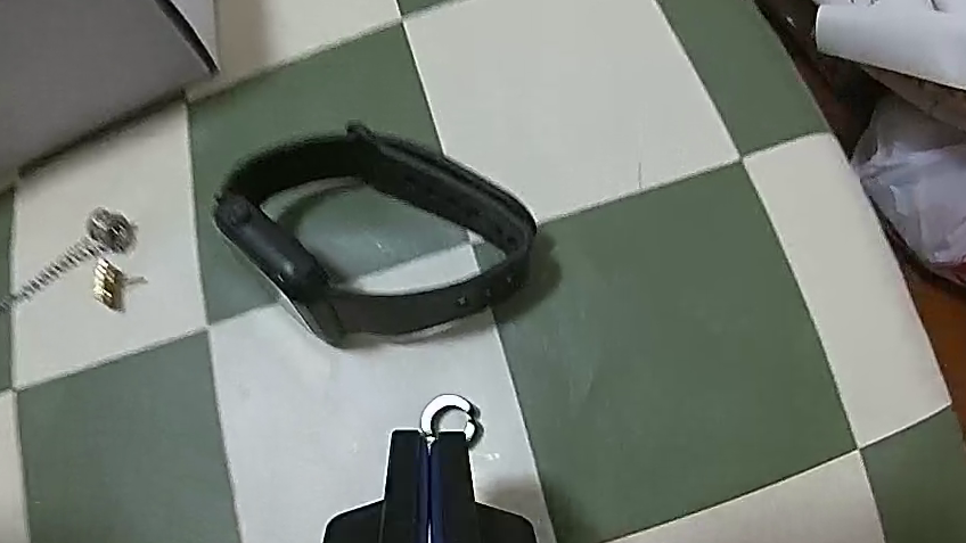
If this photo were placed immediately to the left of another photo, would the box at pixel <30, 5> be closer to the join than to this photo's outer edge?
no
If the left half of the photo were blacked out, could you still see the box at pixel <30, 5>?
no
